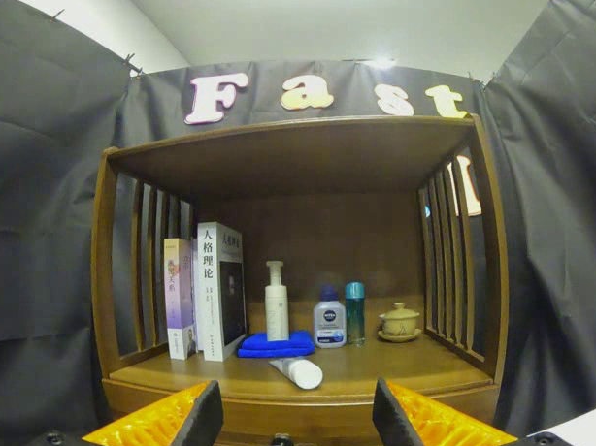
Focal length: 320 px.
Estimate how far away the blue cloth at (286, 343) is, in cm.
56.1
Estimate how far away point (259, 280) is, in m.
0.701
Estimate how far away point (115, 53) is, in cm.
109.1
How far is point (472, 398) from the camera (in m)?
0.320
